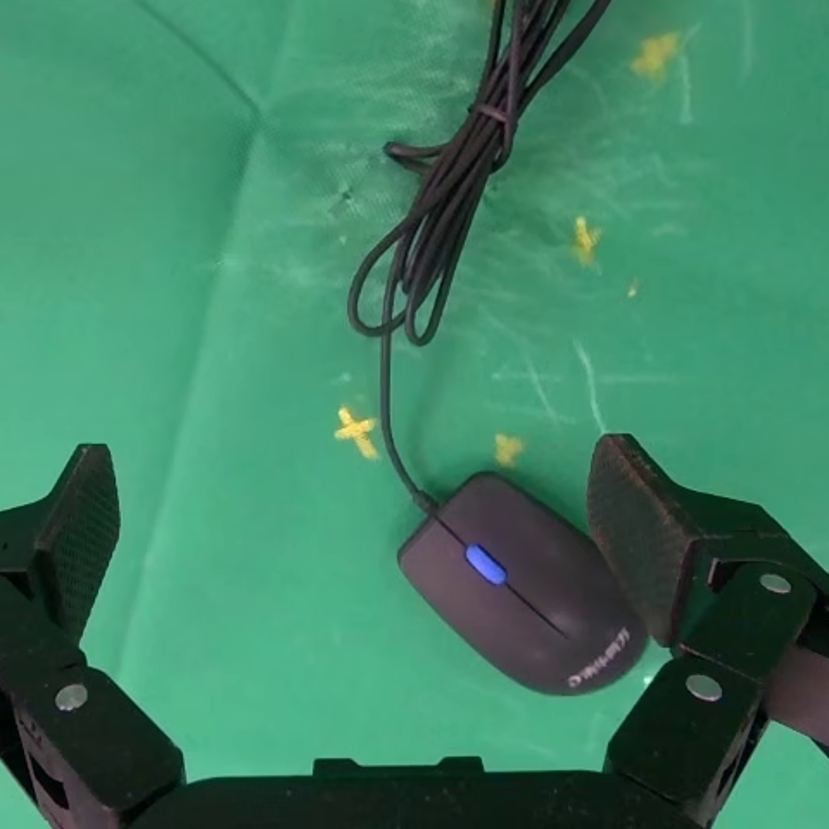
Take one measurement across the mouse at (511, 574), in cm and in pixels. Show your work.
True size ≈ 9.7 cm
Edge pixels: (436, 507), (621, 674)
Apparent size = sqrt((621 - 436)^2 + (674 - 507)^2) = 249 px
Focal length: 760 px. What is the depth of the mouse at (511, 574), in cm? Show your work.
Distance = focal length * true size / apparent size = 760 * 9.7 / 249 = 29.6 cm
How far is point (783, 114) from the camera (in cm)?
24.4
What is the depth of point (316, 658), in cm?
30.6
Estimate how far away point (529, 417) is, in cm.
27.5
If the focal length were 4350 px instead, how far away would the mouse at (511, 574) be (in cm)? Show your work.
Distance = focal length * true size / apparent size = 4350 * 9.7 / 249 = 169.5 cm
